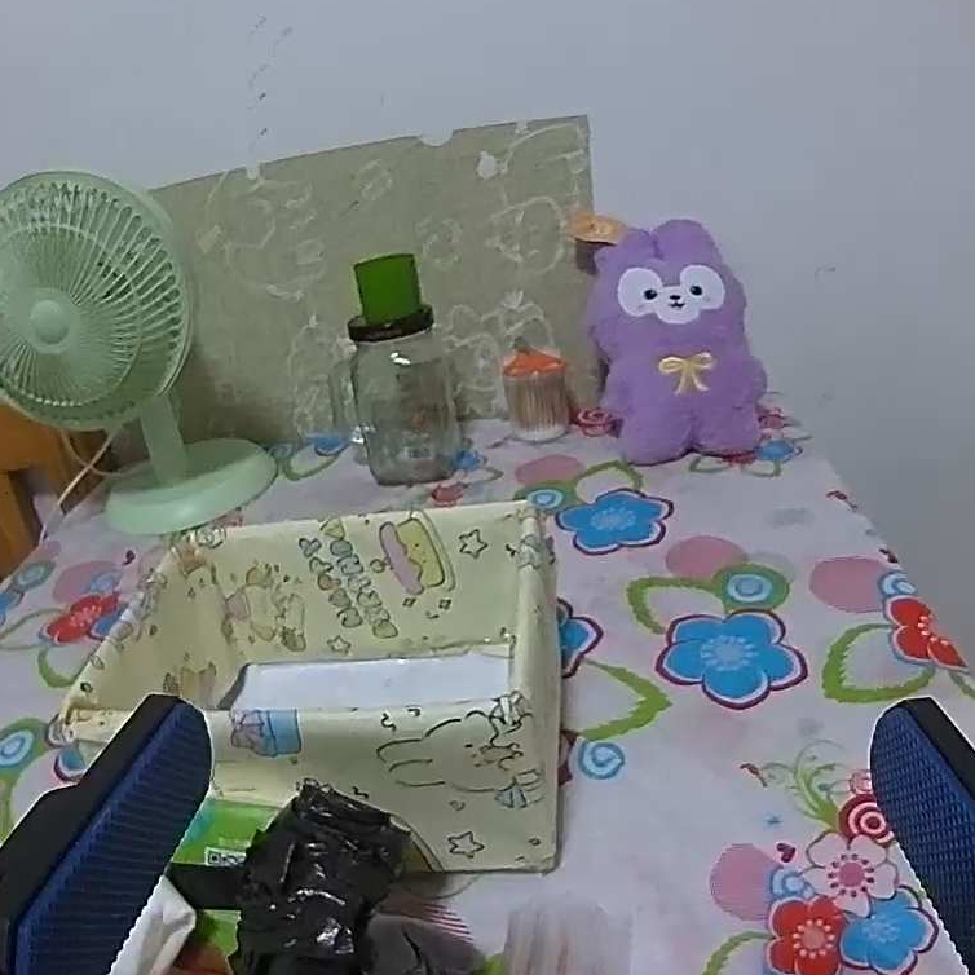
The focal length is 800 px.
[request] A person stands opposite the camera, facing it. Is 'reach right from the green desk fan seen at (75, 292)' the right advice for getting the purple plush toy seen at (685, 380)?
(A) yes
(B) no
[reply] B
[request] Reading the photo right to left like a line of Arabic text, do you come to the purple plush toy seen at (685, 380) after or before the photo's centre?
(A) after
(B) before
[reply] B
